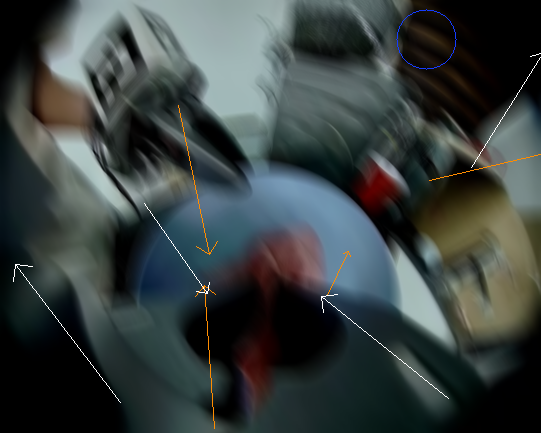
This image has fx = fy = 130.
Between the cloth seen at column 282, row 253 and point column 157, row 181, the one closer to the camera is the cloth seen at column 282, row 253.
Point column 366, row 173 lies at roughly 37.5 centimeters from the camera.
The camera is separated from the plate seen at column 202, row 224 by 12.8 centimeters.
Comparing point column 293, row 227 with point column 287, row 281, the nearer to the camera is point column 287, row 281.
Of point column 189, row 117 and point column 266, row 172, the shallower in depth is point column 189, row 117.
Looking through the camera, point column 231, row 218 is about 14.6 centimeters away.
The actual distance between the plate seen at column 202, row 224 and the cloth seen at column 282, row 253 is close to 8.9 centimeters.
